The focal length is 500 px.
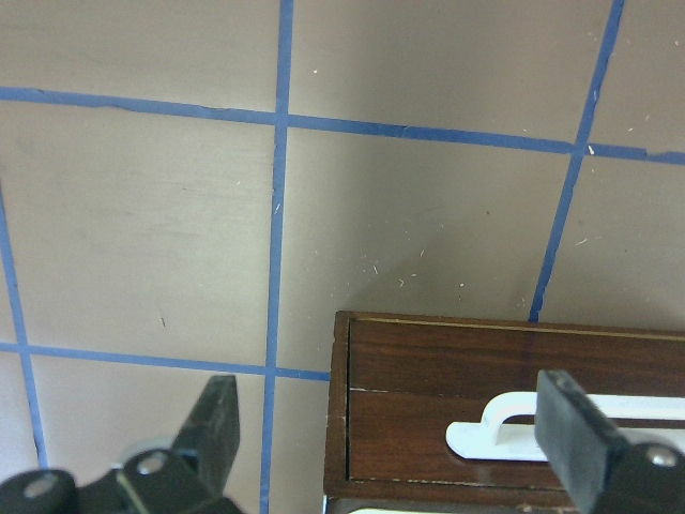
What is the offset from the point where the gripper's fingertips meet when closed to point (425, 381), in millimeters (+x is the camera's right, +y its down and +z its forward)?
(43, 54, 208)

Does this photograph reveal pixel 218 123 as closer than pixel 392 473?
No

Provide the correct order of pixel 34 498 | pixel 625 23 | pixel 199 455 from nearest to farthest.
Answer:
pixel 34 498
pixel 199 455
pixel 625 23

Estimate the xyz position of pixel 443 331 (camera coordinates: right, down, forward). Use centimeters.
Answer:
(8.1, 6.6, 43.7)

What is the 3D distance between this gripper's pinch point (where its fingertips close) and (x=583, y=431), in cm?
6.2

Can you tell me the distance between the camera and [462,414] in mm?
338

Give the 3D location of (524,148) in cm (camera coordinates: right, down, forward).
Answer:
(14.0, -8.7, 40.4)

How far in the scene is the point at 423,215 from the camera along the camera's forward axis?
1.400 feet

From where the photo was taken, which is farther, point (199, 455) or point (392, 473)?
point (392, 473)

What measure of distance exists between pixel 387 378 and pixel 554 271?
0.19 m

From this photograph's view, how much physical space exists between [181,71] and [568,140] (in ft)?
1.02

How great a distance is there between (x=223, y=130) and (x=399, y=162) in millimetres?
145

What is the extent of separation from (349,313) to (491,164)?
178 mm

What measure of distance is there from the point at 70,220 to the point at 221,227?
0.13 metres

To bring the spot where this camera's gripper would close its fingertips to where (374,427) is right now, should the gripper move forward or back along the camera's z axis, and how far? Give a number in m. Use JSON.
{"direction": "forward", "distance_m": 0.160}

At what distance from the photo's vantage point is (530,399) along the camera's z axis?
301 mm

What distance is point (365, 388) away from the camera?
355 millimetres

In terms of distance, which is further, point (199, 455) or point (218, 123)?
point (218, 123)

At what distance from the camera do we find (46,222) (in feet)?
1.43

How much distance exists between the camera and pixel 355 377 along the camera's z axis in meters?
0.37

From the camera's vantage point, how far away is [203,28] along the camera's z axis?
1.230 feet

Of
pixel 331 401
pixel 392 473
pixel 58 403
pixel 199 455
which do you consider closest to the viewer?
pixel 199 455

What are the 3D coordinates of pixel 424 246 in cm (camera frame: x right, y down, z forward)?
(6.4, -0.8, 43.7)

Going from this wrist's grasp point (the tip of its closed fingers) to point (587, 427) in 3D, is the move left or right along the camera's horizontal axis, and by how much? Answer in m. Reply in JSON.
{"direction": "right", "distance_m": 0.041}

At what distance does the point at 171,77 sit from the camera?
1.275 feet

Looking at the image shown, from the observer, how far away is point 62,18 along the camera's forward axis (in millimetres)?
374

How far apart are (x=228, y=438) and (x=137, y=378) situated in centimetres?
40.7
